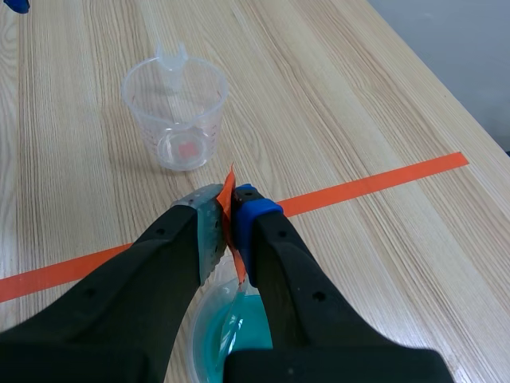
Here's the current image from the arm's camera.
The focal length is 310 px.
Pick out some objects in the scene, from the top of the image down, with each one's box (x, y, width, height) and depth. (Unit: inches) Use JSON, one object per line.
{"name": "clear plastic measuring cup", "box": [121, 44, 107, 127], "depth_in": 15.1}
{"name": "cup with teal liquid", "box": [186, 257, 86, 126], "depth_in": 9.6}

